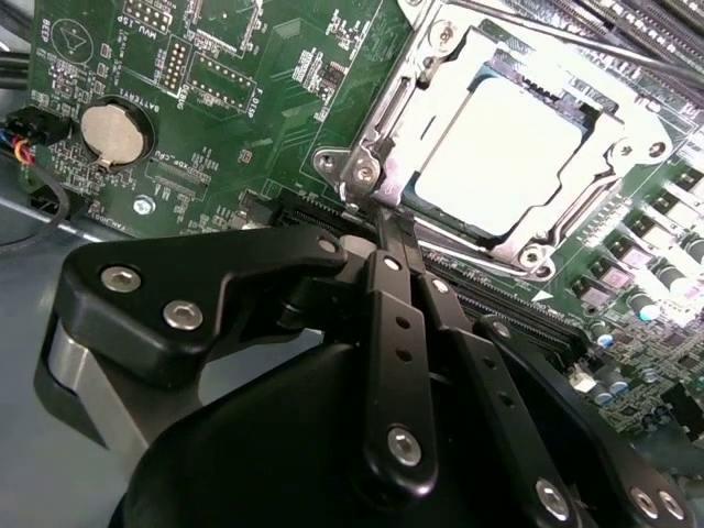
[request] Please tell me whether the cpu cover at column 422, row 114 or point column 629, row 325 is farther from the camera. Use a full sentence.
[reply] As for the cpu cover at column 422, row 114 and point column 629, row 325, the farther away is point column 629, row 325.
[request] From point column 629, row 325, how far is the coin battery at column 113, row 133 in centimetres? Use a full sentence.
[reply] The direct distance between point column 629, row 325 and the coin battery at column 113, row 133 works out to 21.2 cm.
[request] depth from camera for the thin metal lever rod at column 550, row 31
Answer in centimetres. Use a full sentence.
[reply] The camera depth at the thin metal lever rod at column 550, row 31 is 12.3 cm.
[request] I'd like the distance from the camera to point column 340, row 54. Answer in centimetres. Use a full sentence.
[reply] The distance from the camera to point column 340, row 54 is 13.0 cm.
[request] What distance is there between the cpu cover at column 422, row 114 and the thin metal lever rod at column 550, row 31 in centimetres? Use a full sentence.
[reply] The Euclidean distance from the cpu cover at column 422, row 114 to the thin metal lever rod at column 550, row 31 measures 4.2 cm.
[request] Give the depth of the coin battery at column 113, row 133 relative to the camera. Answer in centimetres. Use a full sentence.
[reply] The z-distance from the camera to the coin battery at column 113, row 133 is 13.9 cm.
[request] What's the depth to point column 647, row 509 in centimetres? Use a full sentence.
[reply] From the viewpoint of this photo, point column 647, row 509 is 7.6 cm away.
